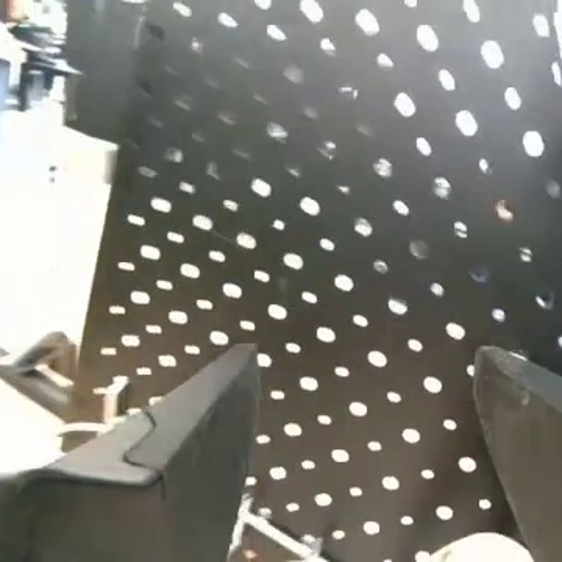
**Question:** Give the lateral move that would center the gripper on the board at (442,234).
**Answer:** Something like 35 mm right.

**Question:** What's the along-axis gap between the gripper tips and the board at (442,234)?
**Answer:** About 95 mm, forward only.

